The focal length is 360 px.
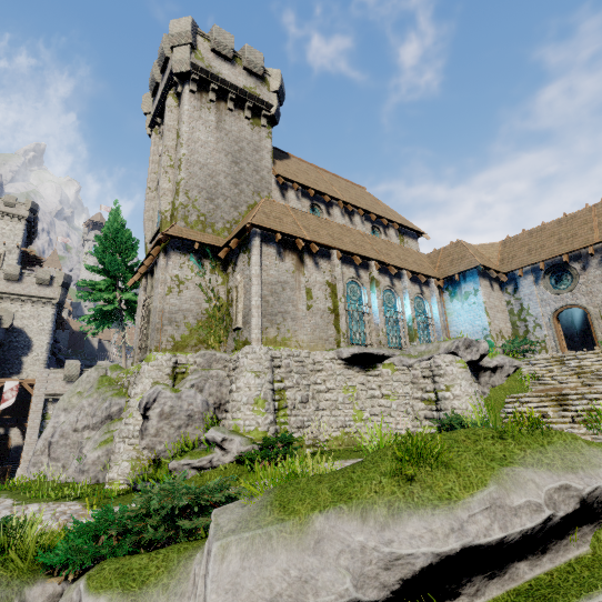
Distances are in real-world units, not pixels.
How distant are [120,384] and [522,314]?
25175 mm

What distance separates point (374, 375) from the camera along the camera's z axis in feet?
54.2

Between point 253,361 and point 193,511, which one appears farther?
point 253,361

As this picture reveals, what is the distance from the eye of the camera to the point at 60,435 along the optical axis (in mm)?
16747

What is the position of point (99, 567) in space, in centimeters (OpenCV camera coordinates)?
(-324, 427, 581)

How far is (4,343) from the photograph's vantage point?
41194 mm

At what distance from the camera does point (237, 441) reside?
11.9m

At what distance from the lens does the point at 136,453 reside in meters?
13.2

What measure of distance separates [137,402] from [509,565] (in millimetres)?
13322

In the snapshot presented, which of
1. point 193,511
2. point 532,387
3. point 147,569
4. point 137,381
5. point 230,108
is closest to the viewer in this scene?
point 147,569

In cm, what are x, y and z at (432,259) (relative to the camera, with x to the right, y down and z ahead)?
(1023, -326, 2736)

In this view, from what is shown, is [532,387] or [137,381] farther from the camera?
[532,387]

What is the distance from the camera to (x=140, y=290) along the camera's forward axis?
69.3 ft

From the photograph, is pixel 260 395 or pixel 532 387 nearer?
pixel 260 395

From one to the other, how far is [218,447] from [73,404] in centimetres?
1366

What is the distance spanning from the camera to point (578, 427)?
12639 millimetres

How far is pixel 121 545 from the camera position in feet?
21.1

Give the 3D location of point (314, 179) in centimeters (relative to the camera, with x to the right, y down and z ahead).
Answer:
(106, -915, 2659)

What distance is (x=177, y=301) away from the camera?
1718 centimetres

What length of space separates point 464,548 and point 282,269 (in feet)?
47.3

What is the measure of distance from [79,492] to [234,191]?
631 inches

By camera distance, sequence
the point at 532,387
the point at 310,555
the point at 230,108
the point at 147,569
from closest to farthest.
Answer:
the point at 310,555 < the point at 147,569 < the point at 532,387 < the point at 230,108

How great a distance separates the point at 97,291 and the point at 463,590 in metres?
27.9
